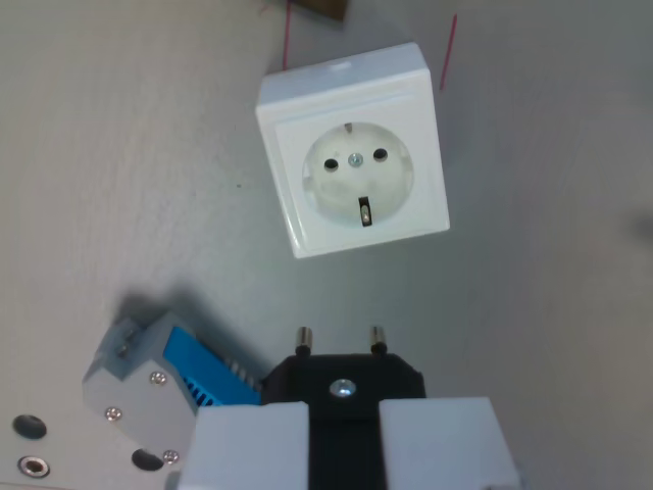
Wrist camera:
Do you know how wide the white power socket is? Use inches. 2.4 inches
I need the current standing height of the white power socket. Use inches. 2.1 inches
